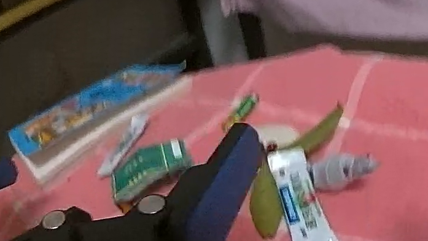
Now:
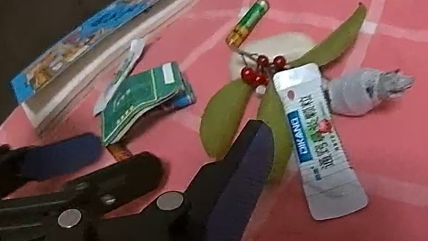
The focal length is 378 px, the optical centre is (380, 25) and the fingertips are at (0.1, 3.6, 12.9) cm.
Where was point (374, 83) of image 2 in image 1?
[349, 164]
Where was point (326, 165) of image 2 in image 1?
[311, 226]
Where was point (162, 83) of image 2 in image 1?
[171, 156]
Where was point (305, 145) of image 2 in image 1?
[294, 210]
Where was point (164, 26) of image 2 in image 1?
[162, 108]
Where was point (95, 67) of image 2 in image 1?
[98, 135]
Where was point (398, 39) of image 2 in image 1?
[369, 132]
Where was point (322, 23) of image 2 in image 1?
[306, 117]
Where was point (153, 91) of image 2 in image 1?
[164, 161]
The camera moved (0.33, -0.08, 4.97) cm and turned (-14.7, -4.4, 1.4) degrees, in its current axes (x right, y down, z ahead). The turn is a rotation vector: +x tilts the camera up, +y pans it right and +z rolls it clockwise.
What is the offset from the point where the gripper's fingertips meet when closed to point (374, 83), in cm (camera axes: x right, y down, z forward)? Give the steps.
In image 1: (349, 164)
Lens distortion: too large to triangulate
Depth by eye ≈ 16.8 cm
Right of the camera = (x - centre x) * depth / focal length = (374 - 380) * 16.8 / 378 = -0.3 cm
Down from the camera = (y - centre y) * depth / focal length = (83 - 25) * 16.8 / 378 = 2.6 cm
From the fingertips = (right, down, depth) - fingertips = (-0.3, 2.6, 16.8) - (0.1, 3.6, 12.9) = (-0.4, -1.0, 3.9) cm
If I closed now, would that point be between the fingertips? no
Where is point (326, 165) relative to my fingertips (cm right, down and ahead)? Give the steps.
In image 1: (311, 226)
Lens distortion: too large to triangulate
Depth by eye ≈ 15.3 cm
Right of the camera ≈ -2.3 cm
Down from the camera ≈ 6.0 cm
From the fingertips = (right, down, depth) - fingertips = (-2.3, 6.0, 15.3) - (0.1, 3.6, 12.9) = (-2.4, 2.4, 2.4) cm
If I closed now, would that point be between the fingertips? no
